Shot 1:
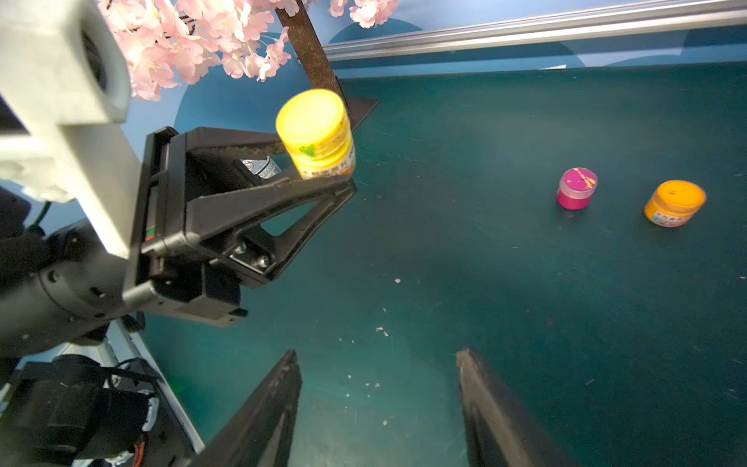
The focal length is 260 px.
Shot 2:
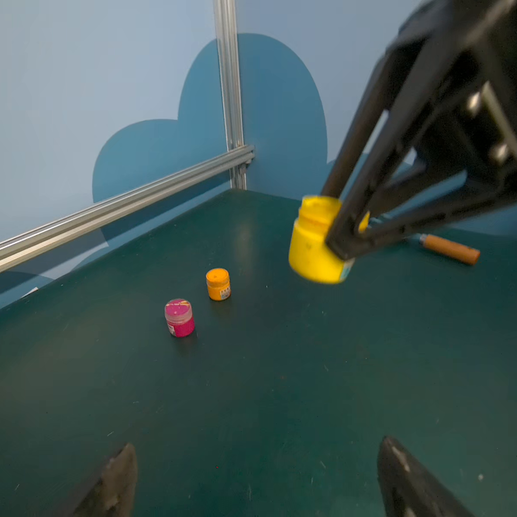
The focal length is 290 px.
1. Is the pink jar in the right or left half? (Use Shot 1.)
right
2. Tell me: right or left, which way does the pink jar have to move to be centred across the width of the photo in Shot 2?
right
